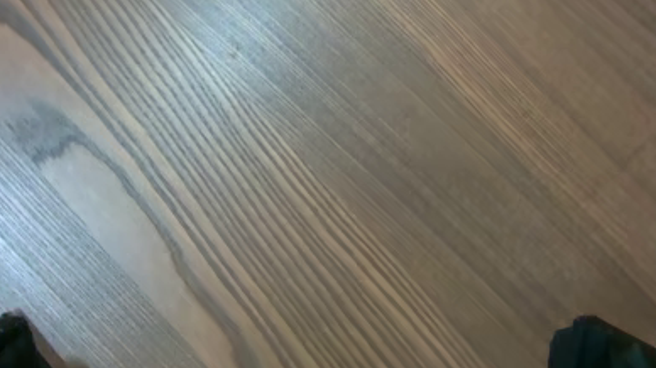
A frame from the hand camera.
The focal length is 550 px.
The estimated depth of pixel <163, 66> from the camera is 0.408 m.
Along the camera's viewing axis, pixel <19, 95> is 0.402 m out.
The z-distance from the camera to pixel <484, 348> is 0.400 m.
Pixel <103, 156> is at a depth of 0.401 m.
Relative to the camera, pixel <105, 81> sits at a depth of 0.405 m.
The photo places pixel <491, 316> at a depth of 0.402 m.
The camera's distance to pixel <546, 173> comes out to 0.412 m.
